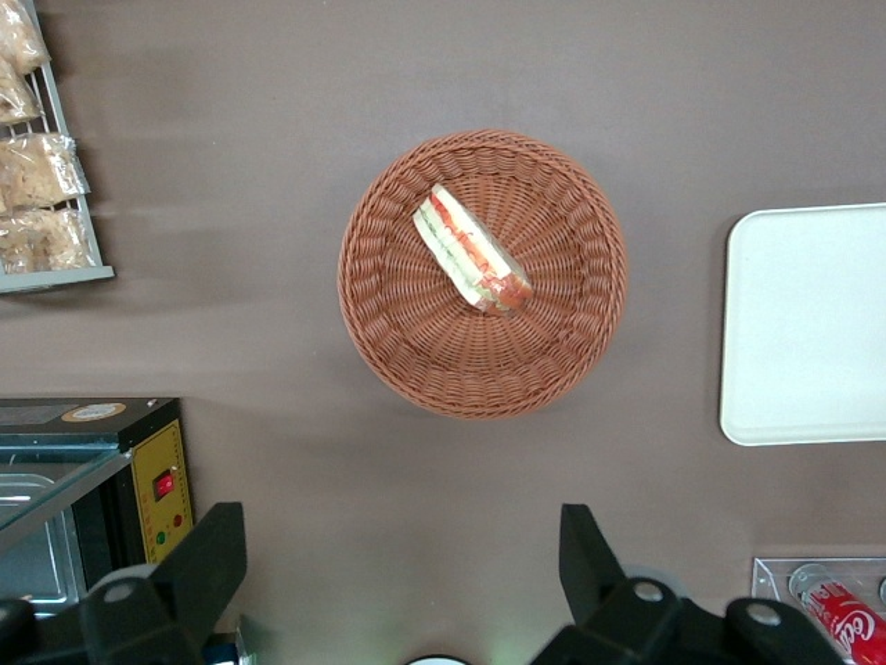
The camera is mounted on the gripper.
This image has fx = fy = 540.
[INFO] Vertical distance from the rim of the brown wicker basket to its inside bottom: 46 millimeters
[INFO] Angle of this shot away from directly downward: 11°
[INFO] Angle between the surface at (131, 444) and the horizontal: 89°
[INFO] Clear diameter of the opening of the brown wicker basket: 275 millimeters
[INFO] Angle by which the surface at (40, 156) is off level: 10°
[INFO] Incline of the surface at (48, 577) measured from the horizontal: 2°
